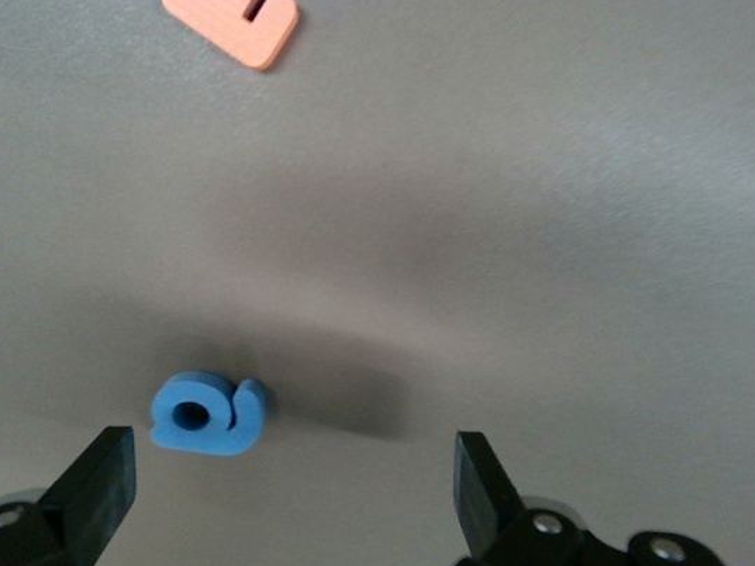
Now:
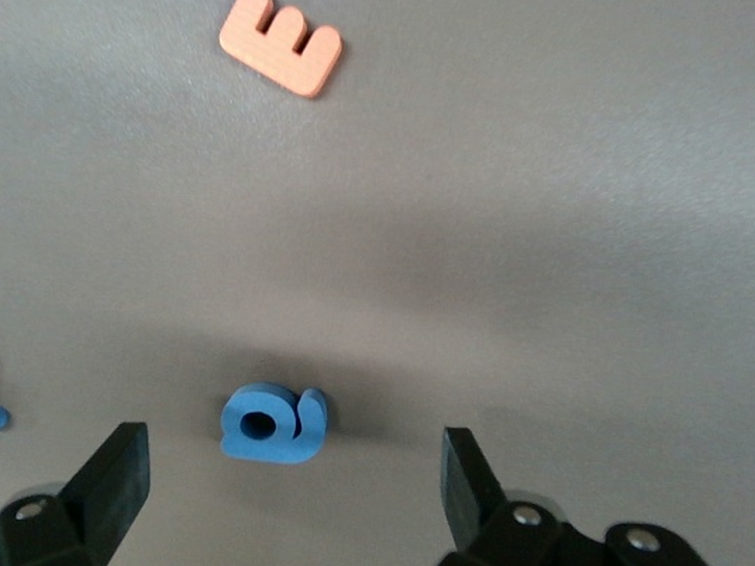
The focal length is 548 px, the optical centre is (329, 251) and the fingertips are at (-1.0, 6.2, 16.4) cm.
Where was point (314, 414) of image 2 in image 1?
[251, 406]
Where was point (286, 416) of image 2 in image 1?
[221, 407]
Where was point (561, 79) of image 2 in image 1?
[530, 70]
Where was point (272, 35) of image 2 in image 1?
out of view
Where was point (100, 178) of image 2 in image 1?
[26, 143]
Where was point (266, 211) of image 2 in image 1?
[209, 191]
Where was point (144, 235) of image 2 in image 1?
[74, 209]
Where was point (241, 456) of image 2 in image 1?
[172, 446]
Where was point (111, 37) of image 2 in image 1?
out of view
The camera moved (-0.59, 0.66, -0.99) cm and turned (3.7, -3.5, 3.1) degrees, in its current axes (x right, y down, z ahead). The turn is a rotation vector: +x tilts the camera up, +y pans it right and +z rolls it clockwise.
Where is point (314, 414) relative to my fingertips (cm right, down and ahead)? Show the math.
Match in image 1: (251, 406)
Lens distortion: small
Corrected for the turn = (251, 406) rotated by (-3.7, 3.5, -3.1) degrees = (293, 447)
Parallax in y = 447 - 414 = 33 px
Pixels from centre = 447 - 251 = 196 px
Depth = (focal length × move down - pixels from centre × move ahead) / parallax = (548 × 0.66 - 196 × (-0.99)) / 33 = (361.68 - (-194.04)) / 33 = 555.72 / 33 = 16.8 cm
Right of the camera = (x - centre x) × depth / focal length = (314 - 329) × 16.8 / 548 = -0.5 cm
Down from the camera = (y - centre y) × depth / focal length = (414 - 251) × 16.8 / 548 = 5.0 cm
From the fingertips = (right, down, depth) - fingertips = (-0.5, 5.0, 16.8) - (-1.0, 6.2, 16.4) = (0.5, -1.2, 0.4) cm
Would the fingertips close on that exact spot? maybe
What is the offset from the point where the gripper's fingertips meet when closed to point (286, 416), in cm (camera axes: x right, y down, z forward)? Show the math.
Match in image 1: (221, 407)
Lens distortion: small
Corrected for the turn = (221, 407) rotated by (-3.7, 3.5, -3.1) degrees = (263, 449)
Parallax in y = 449 - 416 = 33 px
Pixels from centre = 449 - 251 = 198 px
Depth = (focal length × move down - pixels from centre × move ahead) / parallax = (548 × 0.66 - 198 × (-0.99)) / 33 = (361.68 - (-196.02)) / 33 = 557.7 / 33 = 16.9 cm
Right of the camera = (x - centre x) × depth / focal length = (286 - 329) × 16.9 / 548 = -1.3 cm
Down from the camera = (y - centre y) × depth / focal length = (416 - 251) × 16.9 / 548 = 5.1 cm
From the fingertips = (right, down, depth) - fingertips = (-1.3, 5.1, 16.9) - (-1.0, 6.2, 16.4) = (-0.3, -1.1, 0.5) cm
Would the fingertips close on that exact spot? maybe
